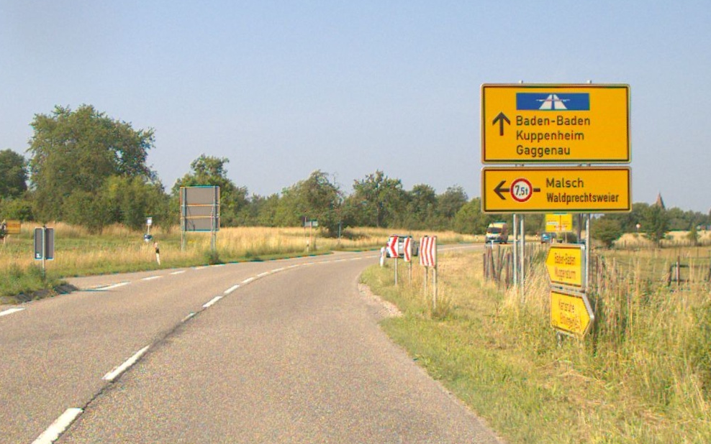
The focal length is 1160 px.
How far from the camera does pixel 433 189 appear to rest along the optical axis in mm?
18440

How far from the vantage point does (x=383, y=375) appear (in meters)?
13.1

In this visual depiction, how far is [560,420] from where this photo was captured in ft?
30.2

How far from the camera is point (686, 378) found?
1164 cm

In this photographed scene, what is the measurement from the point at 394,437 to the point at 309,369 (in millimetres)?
4679

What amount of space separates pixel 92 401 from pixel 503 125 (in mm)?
11801

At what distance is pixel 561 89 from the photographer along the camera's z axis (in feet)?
61.6

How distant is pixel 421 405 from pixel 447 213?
798 cm

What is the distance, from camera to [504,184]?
60.7 feet

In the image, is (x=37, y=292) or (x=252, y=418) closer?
(x=252, y=418)

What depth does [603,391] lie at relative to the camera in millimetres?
12672

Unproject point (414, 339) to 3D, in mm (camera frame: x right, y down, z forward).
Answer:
(843, 1626, 17037)

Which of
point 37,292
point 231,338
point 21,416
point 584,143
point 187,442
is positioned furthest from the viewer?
point 37,292

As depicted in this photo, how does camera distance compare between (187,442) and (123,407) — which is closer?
(187,442)

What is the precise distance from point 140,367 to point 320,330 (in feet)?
21.1

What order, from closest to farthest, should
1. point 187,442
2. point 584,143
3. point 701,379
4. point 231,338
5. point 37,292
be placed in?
point 187,442 < point 701,379 < point 231,338 < point 584,143 < point 37,292

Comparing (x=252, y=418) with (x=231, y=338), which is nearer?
(x=252, y=418)

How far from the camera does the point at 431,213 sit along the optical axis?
61.1ft

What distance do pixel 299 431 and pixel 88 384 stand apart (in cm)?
338

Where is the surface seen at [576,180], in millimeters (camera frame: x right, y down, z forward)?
(3470, -620, 18701)

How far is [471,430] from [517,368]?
4.38 meters

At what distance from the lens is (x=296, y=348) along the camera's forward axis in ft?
52.7

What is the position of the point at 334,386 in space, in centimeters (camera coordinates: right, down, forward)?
(-22, 163, 1206)
